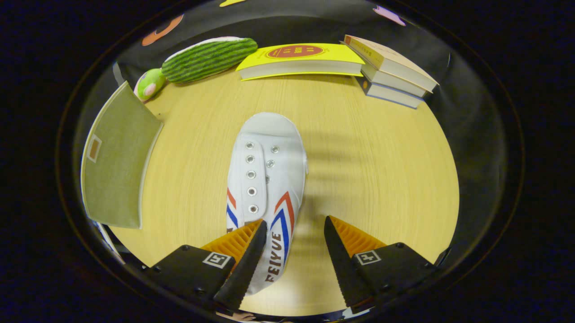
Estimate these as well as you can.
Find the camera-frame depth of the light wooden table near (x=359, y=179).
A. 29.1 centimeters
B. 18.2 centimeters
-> B. 18.2 centimeters
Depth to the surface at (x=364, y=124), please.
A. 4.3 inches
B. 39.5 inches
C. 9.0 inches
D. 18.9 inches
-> C. 9.0 inches
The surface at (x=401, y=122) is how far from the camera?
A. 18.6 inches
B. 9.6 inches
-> B. 9.6 inches
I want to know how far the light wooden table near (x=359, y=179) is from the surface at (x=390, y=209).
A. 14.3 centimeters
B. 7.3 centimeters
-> B. 7.3 centimeters
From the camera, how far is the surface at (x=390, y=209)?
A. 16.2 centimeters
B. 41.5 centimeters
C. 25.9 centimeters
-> A. 16.2 centimeters
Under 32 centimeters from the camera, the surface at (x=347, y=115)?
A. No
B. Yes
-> B. Yes
